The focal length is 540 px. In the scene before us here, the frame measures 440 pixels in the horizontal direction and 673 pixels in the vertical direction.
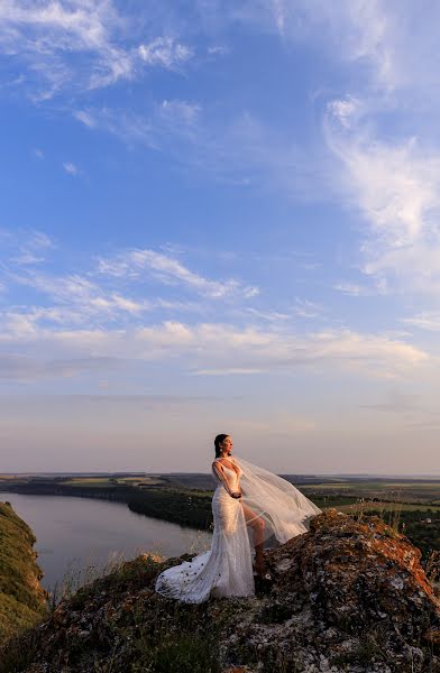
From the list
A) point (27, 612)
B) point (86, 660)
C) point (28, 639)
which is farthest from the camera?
point (27, 612)

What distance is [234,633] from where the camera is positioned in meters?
7.63

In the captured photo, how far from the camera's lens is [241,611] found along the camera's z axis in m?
8.20

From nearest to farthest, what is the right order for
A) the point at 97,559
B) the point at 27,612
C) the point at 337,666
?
the point at 337,666 → the point at 27,612 → the point at 97,559

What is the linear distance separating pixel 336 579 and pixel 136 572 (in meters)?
4.26

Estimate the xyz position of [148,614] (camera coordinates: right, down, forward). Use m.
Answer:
(-1.12, 4.36, 8.54)

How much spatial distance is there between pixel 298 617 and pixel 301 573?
0.87m

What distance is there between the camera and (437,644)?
680cm

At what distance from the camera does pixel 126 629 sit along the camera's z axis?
27.0ft

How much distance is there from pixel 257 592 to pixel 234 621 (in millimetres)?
924

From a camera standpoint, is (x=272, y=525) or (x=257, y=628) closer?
(x=257, y=628)

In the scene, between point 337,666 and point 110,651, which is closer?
point 337,666

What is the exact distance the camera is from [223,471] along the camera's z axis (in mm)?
9242

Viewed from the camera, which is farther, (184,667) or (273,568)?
(273,568)

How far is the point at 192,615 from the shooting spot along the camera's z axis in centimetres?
836

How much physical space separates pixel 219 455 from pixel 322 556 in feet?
7.65

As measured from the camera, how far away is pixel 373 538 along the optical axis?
864 centimetres

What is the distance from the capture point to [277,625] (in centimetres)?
773

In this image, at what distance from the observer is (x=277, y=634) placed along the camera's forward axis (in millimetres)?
7461

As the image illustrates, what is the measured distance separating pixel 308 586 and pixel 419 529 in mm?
42066

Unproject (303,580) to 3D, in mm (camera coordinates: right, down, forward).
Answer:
(1283, 3746, 8352)

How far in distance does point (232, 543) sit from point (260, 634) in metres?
1.61

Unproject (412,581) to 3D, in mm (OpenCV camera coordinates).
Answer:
(2716, 3460, 7680)
